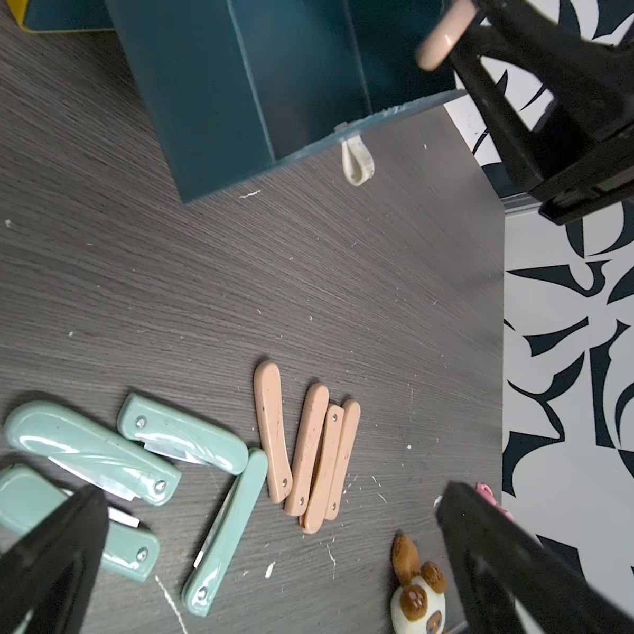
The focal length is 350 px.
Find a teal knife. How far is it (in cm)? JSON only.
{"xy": [45, 430], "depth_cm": 17.0}
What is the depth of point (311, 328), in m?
0.323
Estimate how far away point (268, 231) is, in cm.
29.2
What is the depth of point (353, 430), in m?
0.340
